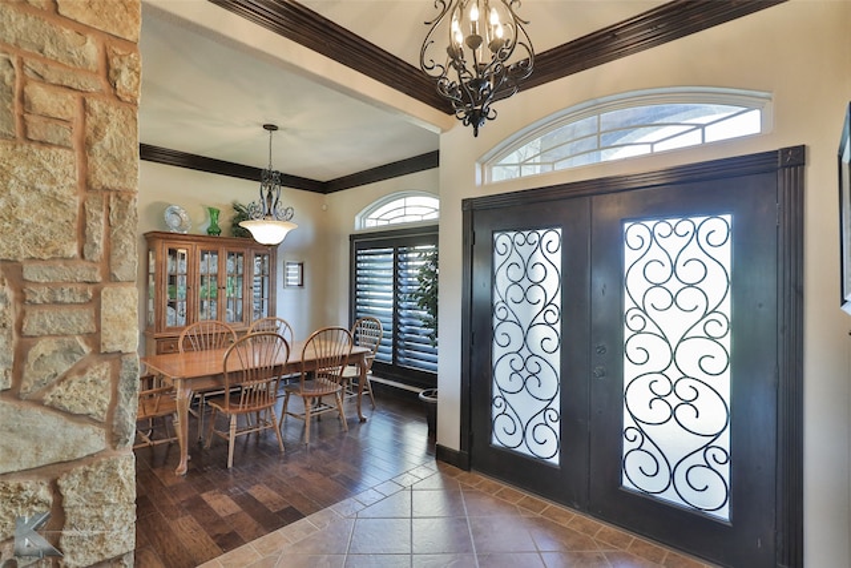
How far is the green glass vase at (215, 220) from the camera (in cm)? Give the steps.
Opposite edges: (214, 207), (214, 236)
Physical size ≈ 35.1 cm
Apparent size = 236 - 207 = 29 px
Focal length ≈ 430 px
Distance = focal length * physical size / apparent size = 430 * 35.1 / 29 = 520.4 cm
